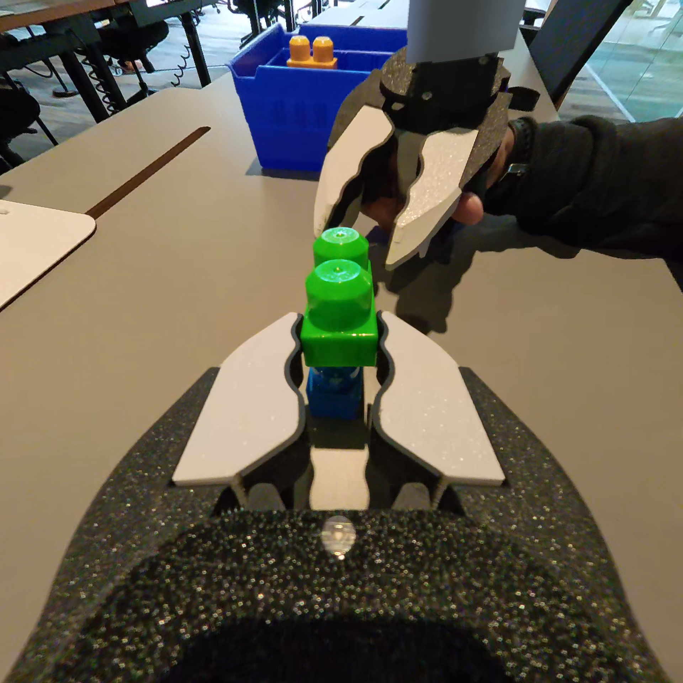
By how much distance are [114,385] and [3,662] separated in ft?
0.438

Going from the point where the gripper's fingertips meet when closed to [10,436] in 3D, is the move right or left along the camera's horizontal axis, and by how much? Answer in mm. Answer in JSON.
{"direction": "left", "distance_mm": 209}

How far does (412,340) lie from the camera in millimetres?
108

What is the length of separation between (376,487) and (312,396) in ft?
0.215

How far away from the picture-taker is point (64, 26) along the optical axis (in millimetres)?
1291

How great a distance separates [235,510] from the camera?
0.213 ft

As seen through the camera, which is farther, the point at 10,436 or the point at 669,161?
the point at 669,161

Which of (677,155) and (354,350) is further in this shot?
(677,155)

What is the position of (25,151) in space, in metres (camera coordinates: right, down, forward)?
(-2.270, -1.362, 2.056)

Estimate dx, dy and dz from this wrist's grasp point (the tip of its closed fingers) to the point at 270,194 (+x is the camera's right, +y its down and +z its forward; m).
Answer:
(-0.085, -0.168, 0.200)

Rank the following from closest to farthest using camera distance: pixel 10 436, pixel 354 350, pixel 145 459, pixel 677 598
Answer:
pixel 145 459, pixel 354 350, pixel 677 598, pixel 10 436

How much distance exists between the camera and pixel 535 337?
0.755 ft

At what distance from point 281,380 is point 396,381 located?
0.117 feet

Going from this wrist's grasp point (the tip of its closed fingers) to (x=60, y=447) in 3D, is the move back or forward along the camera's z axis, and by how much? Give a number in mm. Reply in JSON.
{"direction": "forward", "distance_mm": 33}

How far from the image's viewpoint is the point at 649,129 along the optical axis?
24.1 centimetres

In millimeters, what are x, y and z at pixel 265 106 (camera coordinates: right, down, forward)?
(-83, -259, 316)

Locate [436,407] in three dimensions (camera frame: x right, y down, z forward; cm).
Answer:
(2.7, 1.9, 8.1)

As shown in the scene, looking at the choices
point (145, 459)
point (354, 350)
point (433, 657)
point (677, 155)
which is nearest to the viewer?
point (433, 657)

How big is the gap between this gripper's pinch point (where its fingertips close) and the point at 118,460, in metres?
0.161

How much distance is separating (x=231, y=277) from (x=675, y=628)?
0.348 m

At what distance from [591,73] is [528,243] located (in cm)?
492.2

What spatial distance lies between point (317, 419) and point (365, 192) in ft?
0.532

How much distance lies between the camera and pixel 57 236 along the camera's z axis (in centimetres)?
28.8

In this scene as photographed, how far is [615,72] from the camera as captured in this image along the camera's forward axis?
3110 mm

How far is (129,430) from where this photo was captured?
0.604ft

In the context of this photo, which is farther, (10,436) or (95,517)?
(10,436)

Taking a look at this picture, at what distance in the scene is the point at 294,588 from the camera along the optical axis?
44mm
